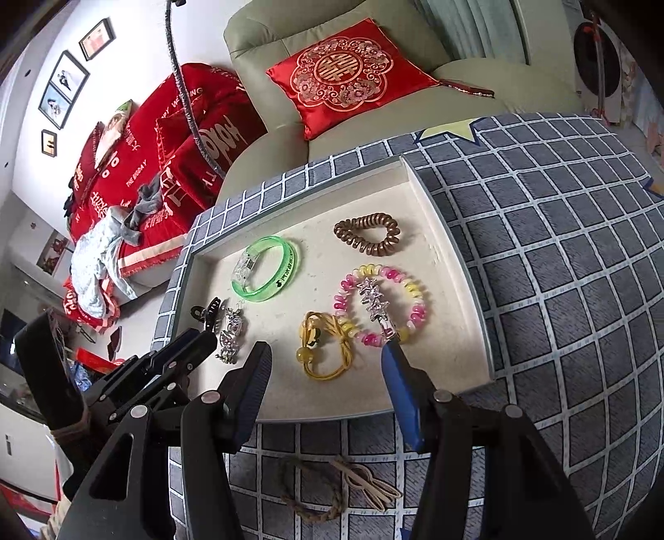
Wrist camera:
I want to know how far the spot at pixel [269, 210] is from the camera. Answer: Approx. 0.271 meters
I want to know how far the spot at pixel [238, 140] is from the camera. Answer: Approx. 0.958 meters
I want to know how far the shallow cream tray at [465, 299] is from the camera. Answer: Approx. 0.155 meters
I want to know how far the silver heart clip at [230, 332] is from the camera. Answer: Approx. 0.244 meters
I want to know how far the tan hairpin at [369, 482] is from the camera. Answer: Approx. 0.133 meters
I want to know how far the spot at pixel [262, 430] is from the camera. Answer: Approx. 0.190 meters
